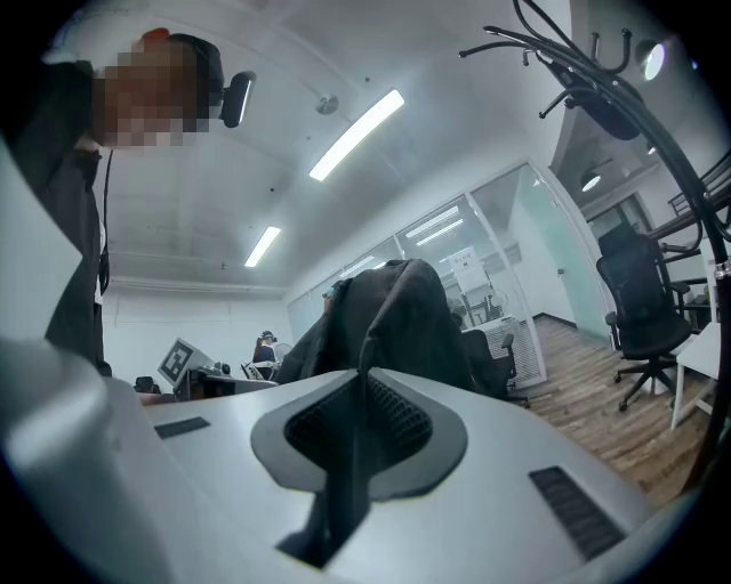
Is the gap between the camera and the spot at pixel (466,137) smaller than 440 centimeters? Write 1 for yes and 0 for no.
1

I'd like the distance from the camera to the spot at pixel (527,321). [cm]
about 145.4 centimeters

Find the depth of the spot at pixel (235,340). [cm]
about 312.3 centimeters

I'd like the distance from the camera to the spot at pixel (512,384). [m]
about 1.144 meters

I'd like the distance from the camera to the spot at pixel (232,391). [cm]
about 14.9 centimeters

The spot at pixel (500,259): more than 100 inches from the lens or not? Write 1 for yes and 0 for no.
0

